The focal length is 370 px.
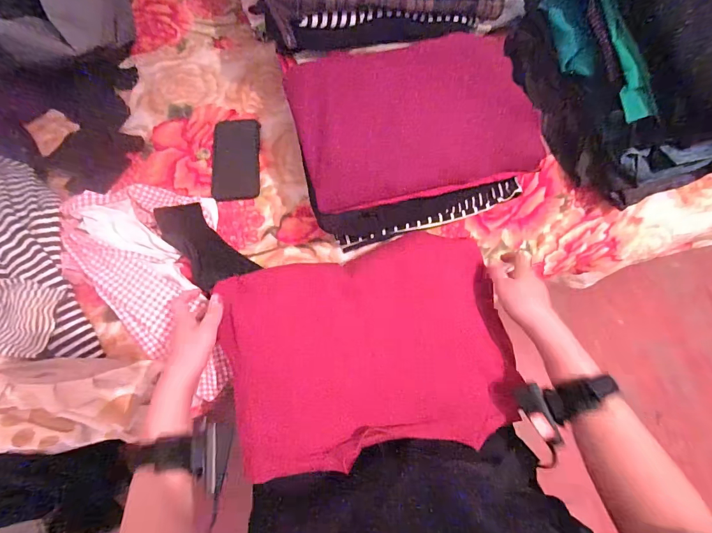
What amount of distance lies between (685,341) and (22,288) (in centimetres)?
169.8

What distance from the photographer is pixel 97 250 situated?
555 mm

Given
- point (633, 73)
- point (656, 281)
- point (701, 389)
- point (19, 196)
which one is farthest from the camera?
point (656, 281)

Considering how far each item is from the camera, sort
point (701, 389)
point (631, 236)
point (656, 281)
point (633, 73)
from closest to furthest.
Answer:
1. point (633, 73)
2. point (631, 236)
3. point (701, 389)
4. point (656, 281)

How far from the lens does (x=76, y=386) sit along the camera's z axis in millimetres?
495

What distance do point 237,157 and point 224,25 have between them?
14.33 inches

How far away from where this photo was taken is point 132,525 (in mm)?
330

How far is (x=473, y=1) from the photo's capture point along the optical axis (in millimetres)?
555

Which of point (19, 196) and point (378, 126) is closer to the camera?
point (378, 126)

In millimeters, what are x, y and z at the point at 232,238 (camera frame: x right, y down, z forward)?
(-198, -45, 599)

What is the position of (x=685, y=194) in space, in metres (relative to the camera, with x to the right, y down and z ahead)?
(0.576, -0.127, 0.652)

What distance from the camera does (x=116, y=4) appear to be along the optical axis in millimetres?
629

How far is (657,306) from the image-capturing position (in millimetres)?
1421

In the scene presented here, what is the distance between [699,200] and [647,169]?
0.769 feet

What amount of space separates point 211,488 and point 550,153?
2.249ft

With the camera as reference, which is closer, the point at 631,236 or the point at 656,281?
the point at 631,236

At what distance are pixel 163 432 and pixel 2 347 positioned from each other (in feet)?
0.998

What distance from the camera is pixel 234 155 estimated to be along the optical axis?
0.659 metres

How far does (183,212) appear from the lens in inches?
22.99

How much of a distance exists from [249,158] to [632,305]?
1572 mm

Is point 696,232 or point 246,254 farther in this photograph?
point 696,232

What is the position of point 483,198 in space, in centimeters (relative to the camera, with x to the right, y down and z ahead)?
(19.6, -10.5, 57.4)

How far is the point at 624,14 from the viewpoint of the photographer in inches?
20.12
